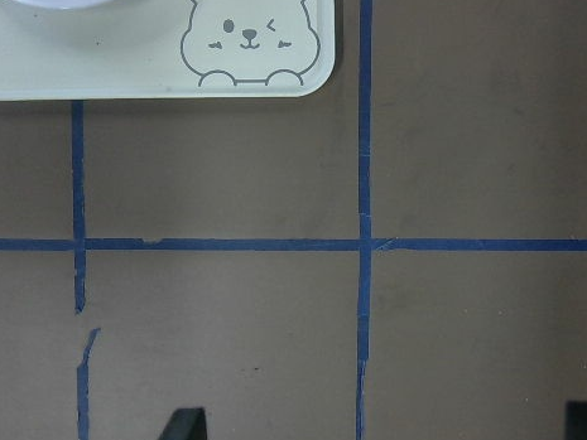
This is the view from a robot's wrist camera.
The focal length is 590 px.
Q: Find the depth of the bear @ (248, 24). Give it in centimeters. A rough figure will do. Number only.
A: 49
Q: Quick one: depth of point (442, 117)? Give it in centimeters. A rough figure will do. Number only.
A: 49
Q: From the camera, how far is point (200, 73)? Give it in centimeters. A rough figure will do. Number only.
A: 50
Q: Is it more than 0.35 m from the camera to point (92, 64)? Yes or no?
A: Yes
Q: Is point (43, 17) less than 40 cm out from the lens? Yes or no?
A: No
